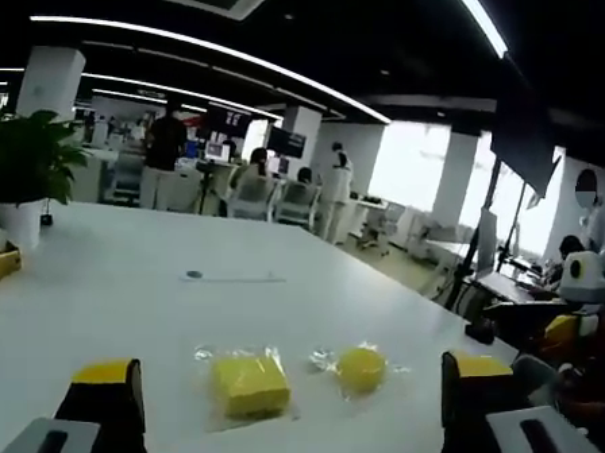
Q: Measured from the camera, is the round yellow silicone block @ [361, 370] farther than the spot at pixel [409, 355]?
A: No.
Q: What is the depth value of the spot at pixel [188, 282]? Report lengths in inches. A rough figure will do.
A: 24 inches.
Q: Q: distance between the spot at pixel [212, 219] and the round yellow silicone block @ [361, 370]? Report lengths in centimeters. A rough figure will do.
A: 99 centimeters.
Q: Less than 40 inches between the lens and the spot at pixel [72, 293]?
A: Yes.
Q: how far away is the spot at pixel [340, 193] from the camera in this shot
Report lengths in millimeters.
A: 4004 millimeters.
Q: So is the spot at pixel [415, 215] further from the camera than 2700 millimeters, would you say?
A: Yes.
